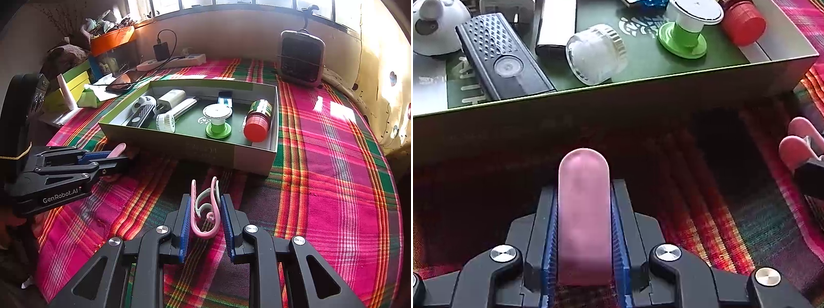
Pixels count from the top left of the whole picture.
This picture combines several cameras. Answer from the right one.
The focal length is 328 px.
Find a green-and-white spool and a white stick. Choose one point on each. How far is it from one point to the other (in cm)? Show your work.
Green-and-white spool: pixel (687, 24), depth ≈ 18.0 cm
White stick: pixel (557, 19), depth ≈ 18.5 cm
Gap in the image plane ≈ 7.6 cm
Depth gap = 18.5 - 18.0 = 0.5 cm
Straight-line distance = √(gap in the image plane² + depth gap²) = √(7.6² + 0.5²) = 7.6 cm
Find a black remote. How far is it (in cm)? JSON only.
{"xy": [502, 59], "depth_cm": 14.3}
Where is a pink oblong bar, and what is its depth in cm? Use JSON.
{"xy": [584, 218], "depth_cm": 10.4}
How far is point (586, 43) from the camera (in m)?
0.15
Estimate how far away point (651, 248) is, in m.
0.08
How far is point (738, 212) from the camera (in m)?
0.14
